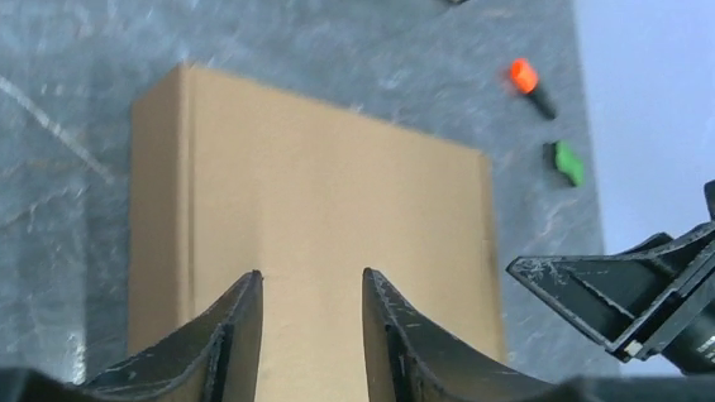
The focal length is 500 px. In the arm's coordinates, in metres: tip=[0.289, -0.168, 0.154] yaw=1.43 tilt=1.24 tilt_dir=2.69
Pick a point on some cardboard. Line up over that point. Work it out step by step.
Cardboard: at (305, 191)
Spot straight below the gripper: (173, 302)
Error right in the picture ~ 0.061 m
Error up in the picture ~ 0.059 m
Picture right, in the arm's axes = (cos(yaw), sin(yaw)) = (cos(1.43), sin(1.43)) = (0.140, 0.990)
Picture up, in the arm's axes = (-sin(yaw), cos(yaw)) = (-0.990, 0.140)
Move = error right * picture right + error up * picture up = 0.061 * (0.140, 0.990) + 0.059 * (-0.990, 0.140) = (-0.050, 0.069) m
Target = tip + move = (0.289, -0.168) + (-0.050, 0.069) = (0.239, -0.099) m
Length of the move = sqrt((-0.050)**2 + 0.069**2) = 0.085 m
Lined up before moving (within 0.02 m)? 0.085 >= 0.02, so no
